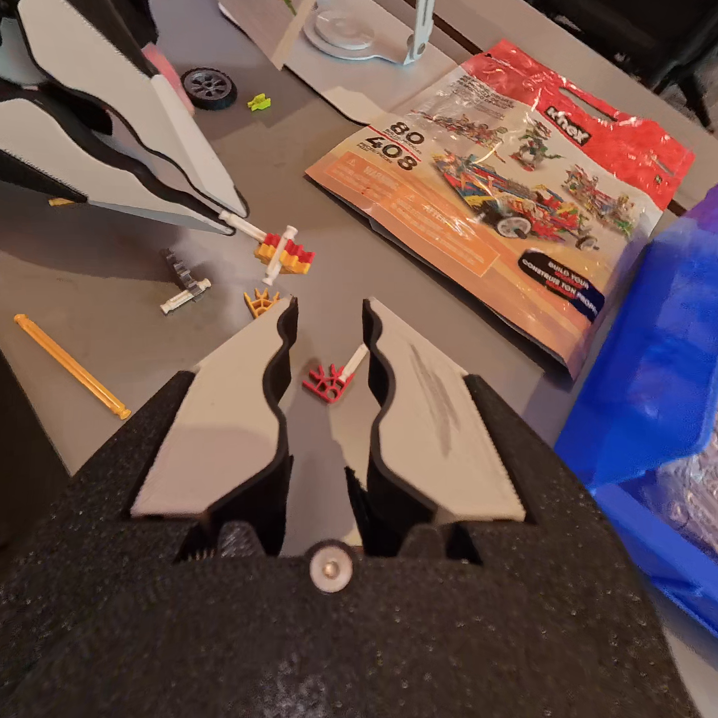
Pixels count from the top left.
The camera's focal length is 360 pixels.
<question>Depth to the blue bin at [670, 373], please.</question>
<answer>7.2 in, roughly.</answer>
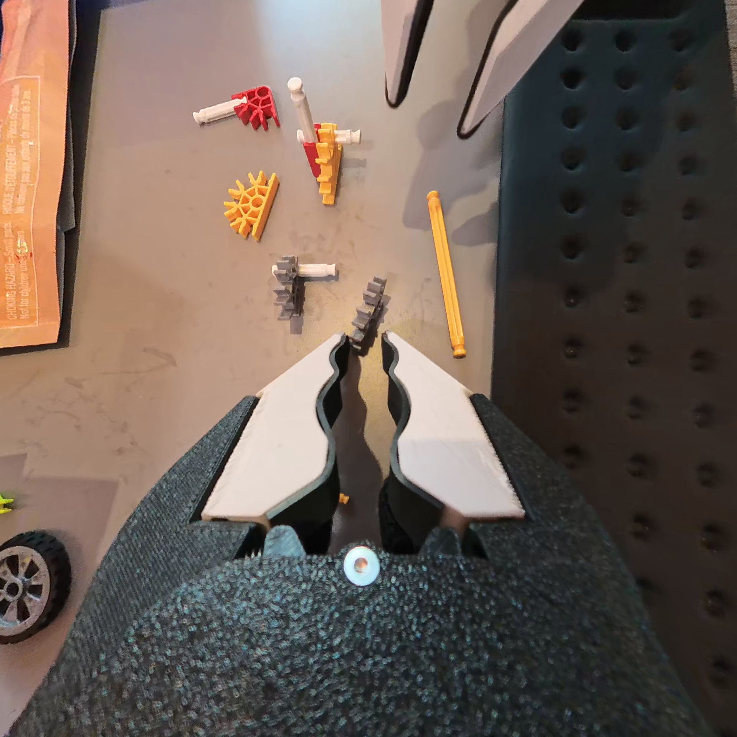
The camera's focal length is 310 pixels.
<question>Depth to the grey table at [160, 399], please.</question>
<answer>6.3 in, roughly.</answer>
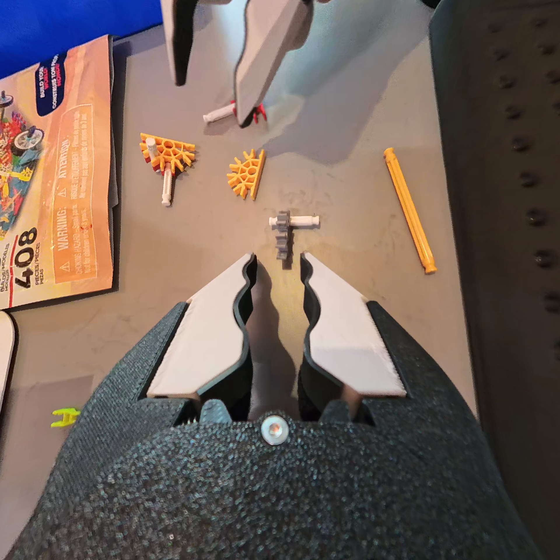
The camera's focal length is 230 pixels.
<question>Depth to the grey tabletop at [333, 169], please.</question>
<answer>6.5 in, roughly.</answer>
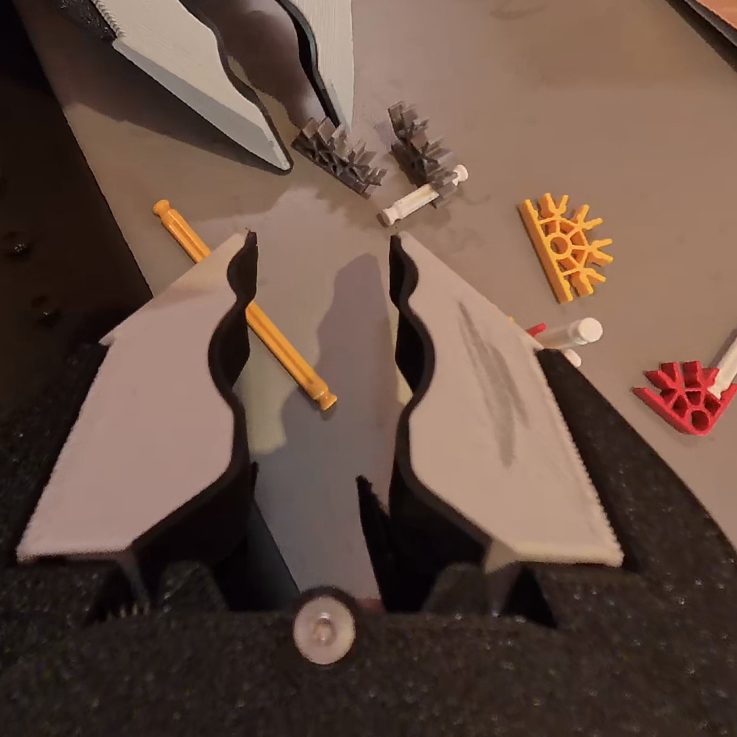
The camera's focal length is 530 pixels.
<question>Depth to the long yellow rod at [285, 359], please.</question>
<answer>6.5 in, roughly.</answer>
